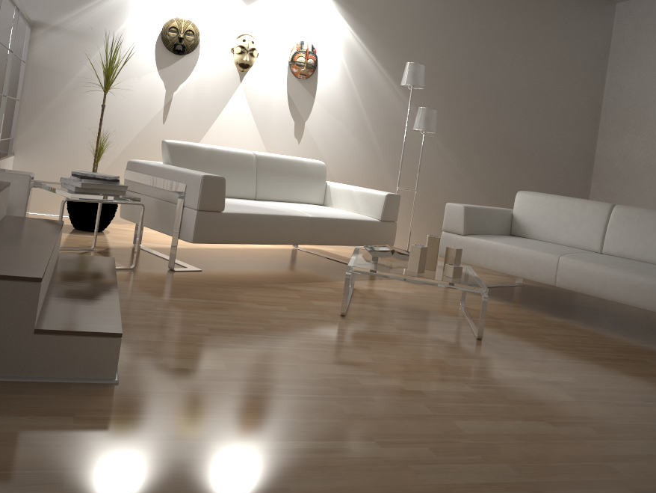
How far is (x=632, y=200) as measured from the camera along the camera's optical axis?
6325 millimetres

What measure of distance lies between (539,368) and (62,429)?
2.01 metres

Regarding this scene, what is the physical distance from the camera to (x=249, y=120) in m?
5.55

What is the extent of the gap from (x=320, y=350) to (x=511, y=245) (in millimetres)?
2067

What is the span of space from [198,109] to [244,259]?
1580 mm

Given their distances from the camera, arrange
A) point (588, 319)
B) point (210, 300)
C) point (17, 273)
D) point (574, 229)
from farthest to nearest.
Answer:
point (574, 229), point (588, 319), point (210, 300), point (17, 273)

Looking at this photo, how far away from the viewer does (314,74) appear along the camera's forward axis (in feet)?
18.6

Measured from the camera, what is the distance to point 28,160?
16.5 feet

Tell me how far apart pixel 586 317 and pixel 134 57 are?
3.88 metres

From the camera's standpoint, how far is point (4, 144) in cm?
496

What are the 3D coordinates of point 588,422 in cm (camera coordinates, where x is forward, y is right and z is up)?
(238, 89, -59)

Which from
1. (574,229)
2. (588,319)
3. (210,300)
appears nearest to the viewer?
(210,300)

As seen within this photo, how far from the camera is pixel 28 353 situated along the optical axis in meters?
1.97

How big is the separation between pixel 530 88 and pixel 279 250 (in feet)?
10.3

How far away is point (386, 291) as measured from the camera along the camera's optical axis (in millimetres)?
4170

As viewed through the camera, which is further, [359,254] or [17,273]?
[359,254]

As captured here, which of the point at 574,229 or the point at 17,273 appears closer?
the point at 17,273

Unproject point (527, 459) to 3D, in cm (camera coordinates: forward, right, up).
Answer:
(199, 57, -60)

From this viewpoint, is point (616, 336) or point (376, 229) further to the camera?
point (376, 229)

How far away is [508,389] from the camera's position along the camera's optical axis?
2604 millimetres

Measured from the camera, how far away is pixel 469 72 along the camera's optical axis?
20.2ft

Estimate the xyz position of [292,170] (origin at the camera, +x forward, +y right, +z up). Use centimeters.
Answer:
(493, -27, 57)

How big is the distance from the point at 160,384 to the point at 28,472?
620 mm
